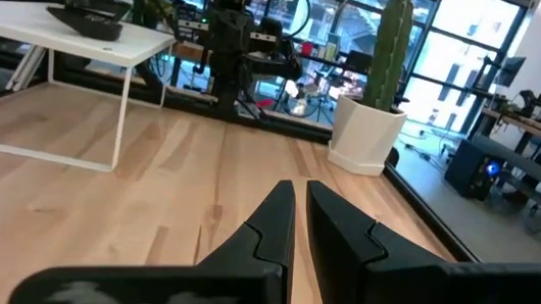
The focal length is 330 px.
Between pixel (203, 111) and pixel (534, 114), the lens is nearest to pixel (203, 111).
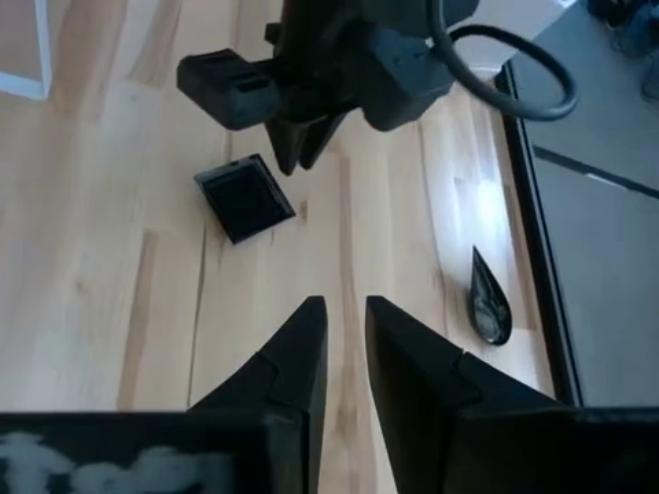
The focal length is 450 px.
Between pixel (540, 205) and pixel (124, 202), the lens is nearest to pixel (124, 202).
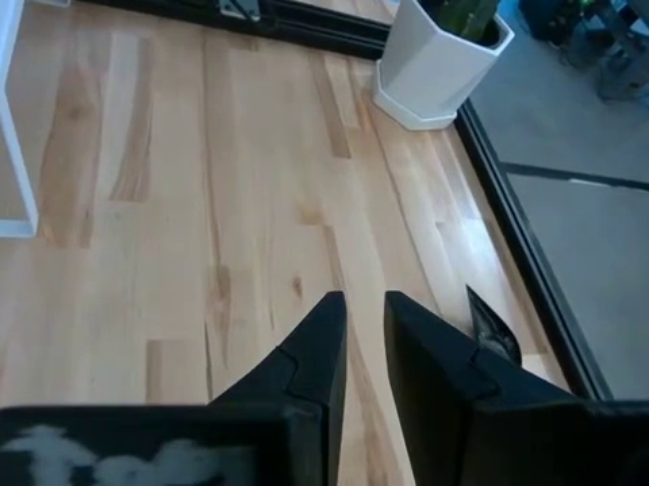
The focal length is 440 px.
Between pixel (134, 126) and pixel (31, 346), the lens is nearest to pixel (31, 346).
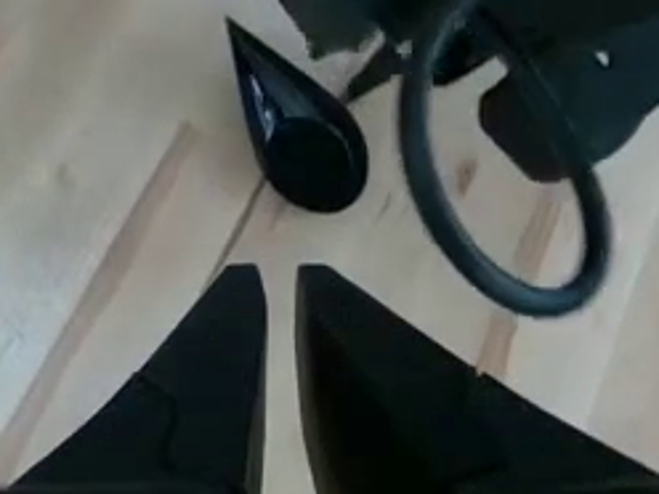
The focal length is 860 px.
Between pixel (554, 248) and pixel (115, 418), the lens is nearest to pixel (115, 418).
